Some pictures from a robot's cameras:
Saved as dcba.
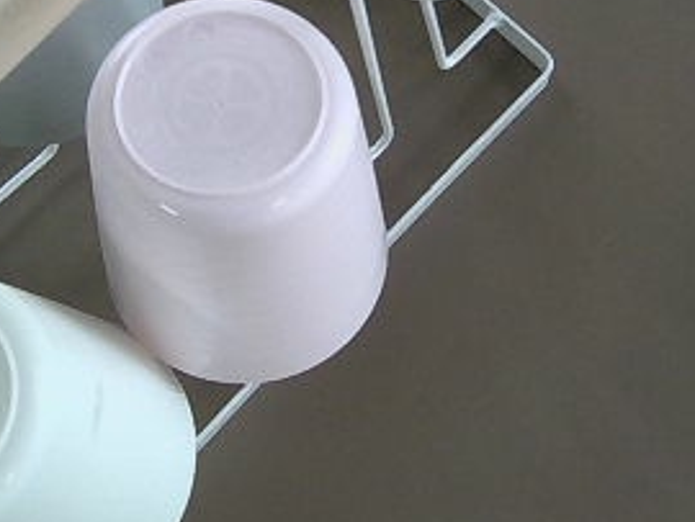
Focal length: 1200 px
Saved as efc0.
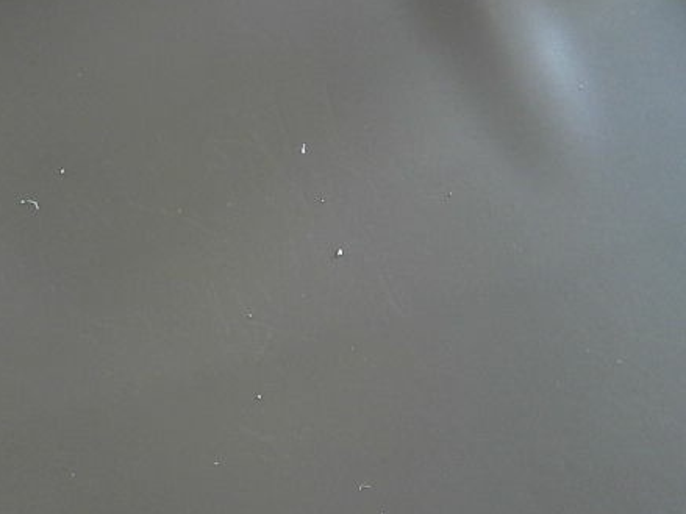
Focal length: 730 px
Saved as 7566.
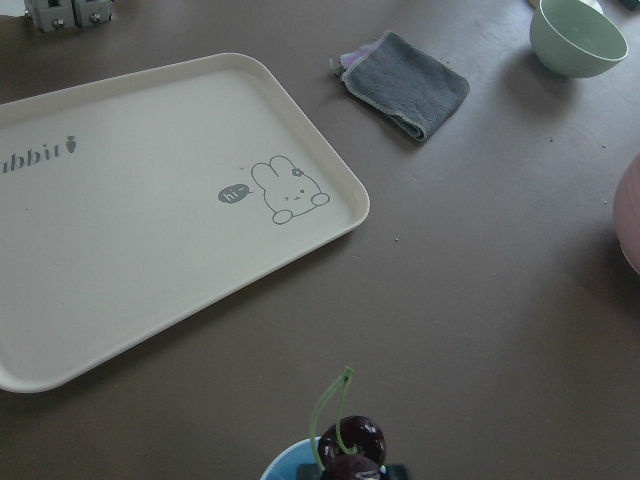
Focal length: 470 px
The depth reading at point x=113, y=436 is 28 cm.
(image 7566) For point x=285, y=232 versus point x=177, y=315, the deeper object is point x=285, y=232.
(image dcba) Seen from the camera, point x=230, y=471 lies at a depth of 39 cm.
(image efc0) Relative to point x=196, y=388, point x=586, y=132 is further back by 8 cm.
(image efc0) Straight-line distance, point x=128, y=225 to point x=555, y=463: 28 cm.
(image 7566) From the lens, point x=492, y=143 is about 52 cm away.
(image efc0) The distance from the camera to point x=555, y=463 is 41 cm.
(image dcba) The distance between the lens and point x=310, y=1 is 42 cm.
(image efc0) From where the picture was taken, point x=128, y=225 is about 43 cm away.
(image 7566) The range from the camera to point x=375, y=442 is 20 cm.
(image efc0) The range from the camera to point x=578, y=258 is 45 cm.
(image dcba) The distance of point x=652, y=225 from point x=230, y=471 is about 16 cm.
